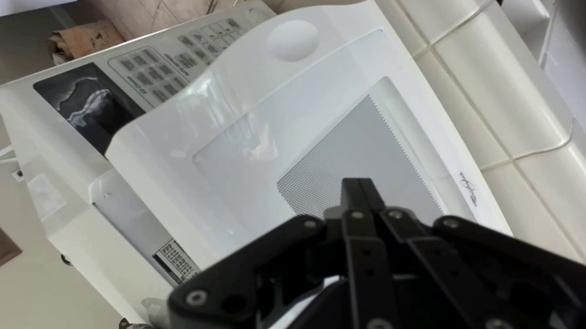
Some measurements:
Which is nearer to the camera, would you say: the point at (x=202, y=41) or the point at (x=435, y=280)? The point at (x=435, y=280)
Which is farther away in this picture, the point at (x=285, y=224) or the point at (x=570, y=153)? The point at (x=570, y=153)
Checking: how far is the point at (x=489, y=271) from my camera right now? 107 mm
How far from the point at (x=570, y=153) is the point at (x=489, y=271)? 306 mm
